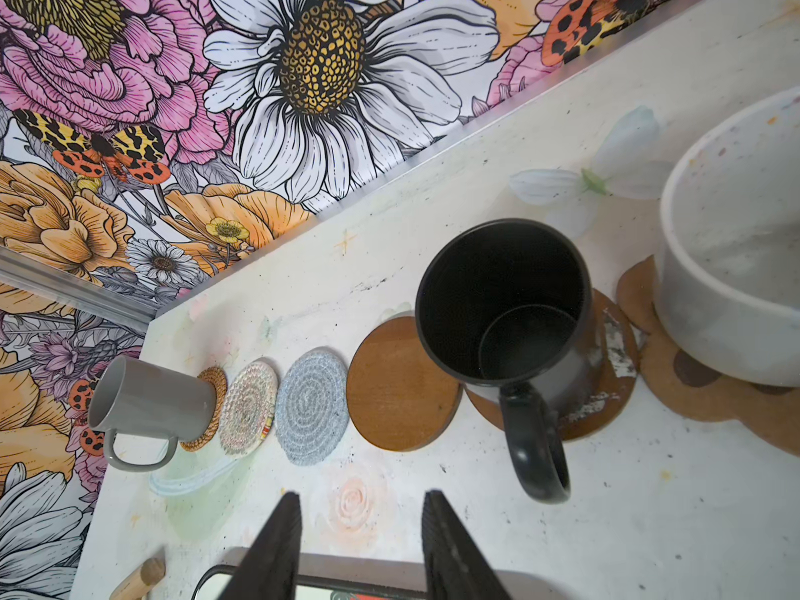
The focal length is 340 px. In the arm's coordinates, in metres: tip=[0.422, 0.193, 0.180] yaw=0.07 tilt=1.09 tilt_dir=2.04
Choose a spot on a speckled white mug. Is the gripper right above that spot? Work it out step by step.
Speckled white mug: at (751, 340)
Where the gripper would land: (514, 506)
Offset right in the image ≈ 0.115 m
Offset up in the image ≈ 0.051 m
Image right, in the arm's axes = (cos(yaw), sin(yaw)) = (cos(0.07), sin(0.07)) = (0.998, 0.070)
Image up, in the arm's axes = (-sin(yaw), cos(yaw)) = (-0.070, 0.998)
Move = offset right * image right + offset up * image up = 0.115 * (0.998, 0.070) + 0.051 * (-0.070, 0.998) = (0.111, 0.059) m
New position = tip + move = (0.422, 0.193) + (0.111, 0.059) = (0.533, 0.252) m
Length of the move = sqrt(0.111^2 + 0.059^2) = 0.126 m
Lined up (within 0.02 m)? 0.126 >= 0.02, so no
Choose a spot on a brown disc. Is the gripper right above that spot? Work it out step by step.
Brown disc: at (401, 394)
Where the gripper would land: (514, 506)
Offset right in the image ≈ -0.072 m
Offset up in the image ≈ 0.078 m
Image right, in the arm's axes = (cos(yaw), sin(yaw)) = (cos(0.07), sin(0.07)) = (0.998, 0.070)
Image up, in the arm's axes = (-sin(yaw), cos(yaw)) = (-0.070, 0.998)
Move = offset right * image right + offset up * image up = -0.072 * (0.998, 0.070) + 0.078 * (-0.070, 0.998) = (-0.077, 0.073) m
New position = tip + move = (0.422, 0.193) + (-0.077, 0.073) = (0.345, 0.266) m
Length of the move = sqrt((-0.077)^2 + 0.073^2) = 0.106 m
Lined up (within 0.02 m)? 0.106 >= 0.02, so no
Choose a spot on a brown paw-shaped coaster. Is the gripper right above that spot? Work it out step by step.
Brown paw-shaped coaster: at (681, 386)
Where the gripper would land: (514, 506)
Offset right in the image ≈ 0.101 m
Offset up in the image ≈ 0.055 m
Image right, in the arm's axes = (cos(yaw), sin(yaw)) = (cos(0.07), sin(0.07)) = (0.998, 0.070)
Image up, in the arm's axes = (-sin(yaw), cos(yaw)) = (-0.070, 0.998)
Move = offset right * image right + offset up * image up = 0.101 * (0.998, 0.070) + 0.055 * (-0.070, 0.998) = (0.097, 0.062) m
New position = tip + move = (0.422, 0.193) + (0.097, 0.062) = (0.519, 0.255) m
Length of the move = sqrt(0.097^2 + 0.062^2) = 0.115 m
Lined up (within 0.02 m)? 0.115 >= 0.02, so no
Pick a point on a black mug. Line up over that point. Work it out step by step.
Black mug: at (505, 294)
Where the gripper would land: (514, 506)
Offset right in the image ≈ 0.029 m, ignoring height (the point only appears left of the landing spot because of the viewpoint)
Offset up in the image ≈ 0.119 m
Image right, in the arm's axes = (cos(yaw), sin(yaw)) = (cos(0.07), sin(0.07)) = (0.998, 0.070)
Image up, in the arm's axes = (-sin(yaw), cos(yaw)) = (-0.070, 0.998)
Move = offset right * image right + offset up * image up = 0.029 * (0.998, 0.070) + 0.119 * (-0.070, 0.998) = (0.021, 0.121) m
New position = tip + move = (0.422, 0.193) + (0.021, 0.121) = (0.443, 0.314) m
Length of the move = sqrt(0.021^2 + 0.121^2) = 0.123 m
Lined up before moving (within 0.02 m)? 0.123 >= 0.02, so no
